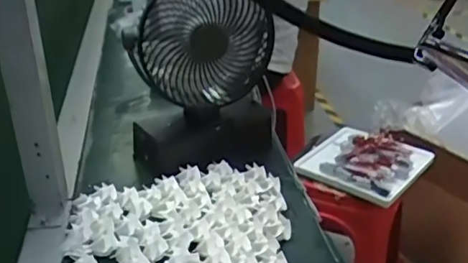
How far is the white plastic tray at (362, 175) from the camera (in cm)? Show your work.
Opposite edges: (293, 164), (434, 154)
Actual span ≈ 35.4 cm
Span in pixels = √((434 - 293)² + (164 - 154)²) = 141 px
Focal length ≈ 550 px
Depth = focal length × actual span / span in pixels = 550 × 35.4 / 141 = 138.1 cm
